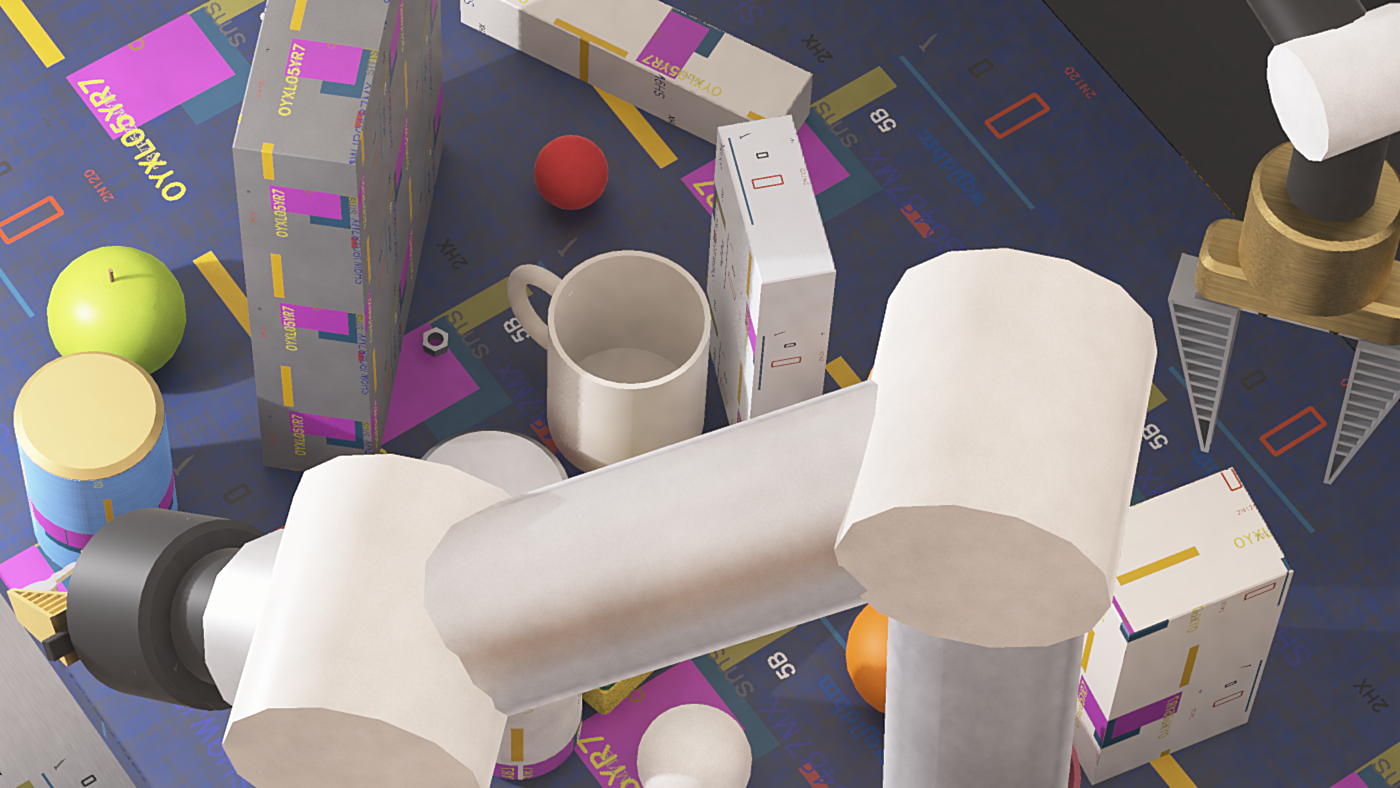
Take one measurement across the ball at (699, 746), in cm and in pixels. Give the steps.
Real size ≈ 5.4 cm
Edges: (639, 746), (749, 746)
Apparent size = 749 - 639 = 110 px
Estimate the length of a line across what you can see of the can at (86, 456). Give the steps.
Real size ≈ 7.2 cm
Edges: (23, 469), (168, 441)
Apparent size = √((168 - 23)² + (469 - 441)²) = 148 px
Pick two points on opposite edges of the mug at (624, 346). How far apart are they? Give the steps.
Real size ≈ 8.7 cm
Edges: (547, 371), (710, 320)
Apparent size = √((710 - 547)² + (371 - 320)²) = 171 px
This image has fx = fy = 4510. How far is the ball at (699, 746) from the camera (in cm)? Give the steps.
Depth = focal length · real size / apparent size = 4510 · 5.4 / 110 = 221.4 cm
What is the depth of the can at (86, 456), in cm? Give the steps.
Depth = focal length · real size / apparent size = 4510 · 7.2 / 148 = 219.4 cm
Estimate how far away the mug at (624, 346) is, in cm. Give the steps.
Depth = focal length · real size / apparent size = 4510 · 8.7 / 171 = 229.5 cm
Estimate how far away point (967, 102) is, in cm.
247.2
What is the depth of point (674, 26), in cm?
244.3
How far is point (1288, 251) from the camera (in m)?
2.04
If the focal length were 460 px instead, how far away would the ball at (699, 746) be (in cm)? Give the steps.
Depth = focal length · real size / apparent size = 460 · 5.4 / 110 = 22.6 cm
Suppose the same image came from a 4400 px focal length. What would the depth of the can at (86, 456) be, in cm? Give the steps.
Depth = focal length · real size / apparent size = 4400 · 7.2 / 148 = 214.1 cm
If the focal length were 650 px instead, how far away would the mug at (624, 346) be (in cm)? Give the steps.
Depth = focal length · real size / apparent size = 650 · 8.7 / 171 = 33.1 cm
